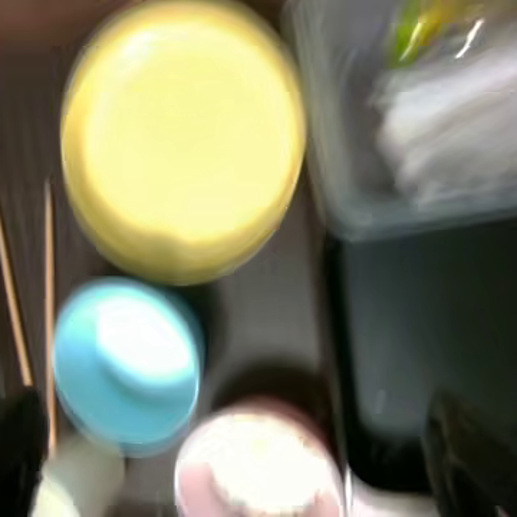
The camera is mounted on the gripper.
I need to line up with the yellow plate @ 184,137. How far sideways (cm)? About 3.7 centimetres left.
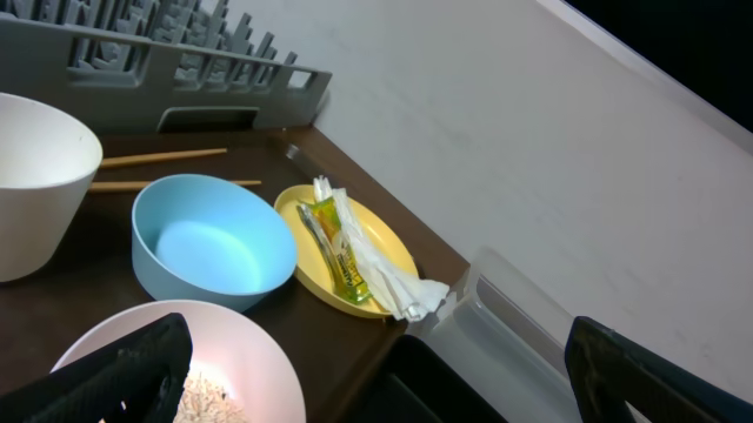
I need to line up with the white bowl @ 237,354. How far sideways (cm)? About 8.6 centimetres left.
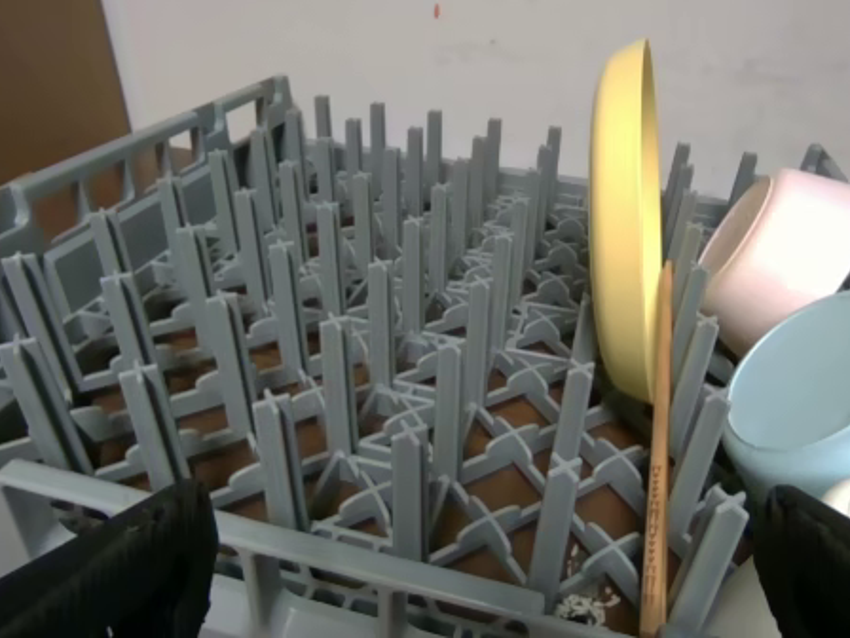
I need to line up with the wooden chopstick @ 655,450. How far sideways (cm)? About 7.4 centimetres right.
